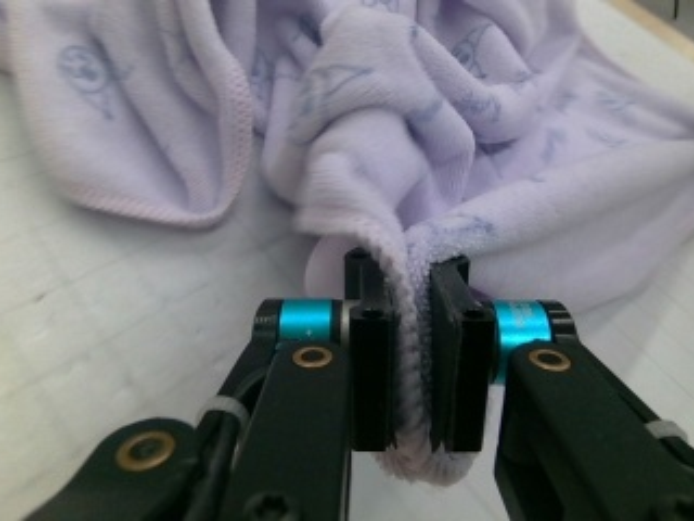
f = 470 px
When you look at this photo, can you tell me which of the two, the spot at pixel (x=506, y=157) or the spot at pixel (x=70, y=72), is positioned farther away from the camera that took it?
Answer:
the spot at pixel (x=506, y=157)
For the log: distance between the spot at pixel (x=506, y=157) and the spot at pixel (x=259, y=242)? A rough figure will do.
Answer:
12 centimeters
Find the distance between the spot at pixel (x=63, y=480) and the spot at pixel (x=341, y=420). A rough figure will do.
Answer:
10 centimeters
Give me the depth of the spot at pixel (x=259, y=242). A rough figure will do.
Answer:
17 centimeters
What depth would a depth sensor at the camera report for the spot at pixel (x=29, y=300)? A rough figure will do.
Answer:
14 centimeters
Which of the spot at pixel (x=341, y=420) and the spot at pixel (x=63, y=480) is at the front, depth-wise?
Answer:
the spot at pixel (x=341, y=420)
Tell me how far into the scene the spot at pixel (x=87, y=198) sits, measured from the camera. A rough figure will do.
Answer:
15 centimeters
